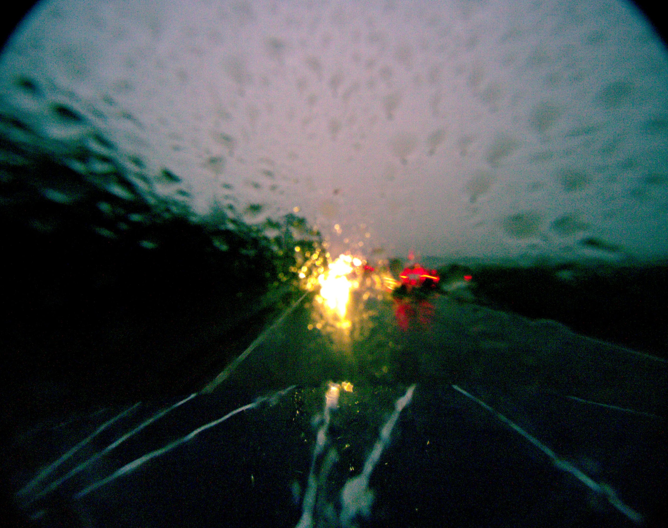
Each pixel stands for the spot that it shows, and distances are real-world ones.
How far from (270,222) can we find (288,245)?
17903mm

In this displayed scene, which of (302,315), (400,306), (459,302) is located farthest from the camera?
(459,302)

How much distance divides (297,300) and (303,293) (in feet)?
11.3

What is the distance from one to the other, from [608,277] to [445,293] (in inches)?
1752

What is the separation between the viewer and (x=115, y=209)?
8.62m

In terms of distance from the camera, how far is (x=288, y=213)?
55.1 meters

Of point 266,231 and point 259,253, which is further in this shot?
point 266,231

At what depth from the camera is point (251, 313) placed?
940cm

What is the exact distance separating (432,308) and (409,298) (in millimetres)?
985

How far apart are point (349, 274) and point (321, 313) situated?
91.2 ft

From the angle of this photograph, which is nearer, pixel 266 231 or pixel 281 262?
pixel 266 231

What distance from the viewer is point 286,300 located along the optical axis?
12006 mm

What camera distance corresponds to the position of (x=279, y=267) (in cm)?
3562

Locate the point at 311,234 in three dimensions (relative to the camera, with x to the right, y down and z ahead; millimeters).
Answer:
(-5553, -7512, 55694)

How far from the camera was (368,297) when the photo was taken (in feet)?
39.1

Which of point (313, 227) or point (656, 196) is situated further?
point (313, 227)

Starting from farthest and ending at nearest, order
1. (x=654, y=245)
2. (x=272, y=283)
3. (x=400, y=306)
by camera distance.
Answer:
1. (x=272, y=283)
2. (x=400, y=306)
3. (x=654, y=245)

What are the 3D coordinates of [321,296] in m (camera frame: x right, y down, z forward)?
(-0.74, 1.57, 12.57)

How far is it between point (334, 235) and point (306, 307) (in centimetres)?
714

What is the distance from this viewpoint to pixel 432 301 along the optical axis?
372 inches

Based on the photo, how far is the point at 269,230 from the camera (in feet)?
131

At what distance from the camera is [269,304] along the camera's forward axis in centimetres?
1154

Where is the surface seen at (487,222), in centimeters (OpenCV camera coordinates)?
(139, -40, 215)
